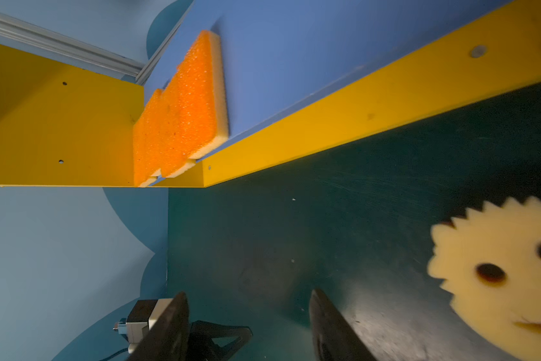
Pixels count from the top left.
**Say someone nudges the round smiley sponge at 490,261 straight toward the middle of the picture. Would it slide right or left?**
left

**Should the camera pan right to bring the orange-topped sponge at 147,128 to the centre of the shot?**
no

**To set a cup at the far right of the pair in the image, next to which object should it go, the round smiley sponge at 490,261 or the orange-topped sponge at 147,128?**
the round smiley sponge

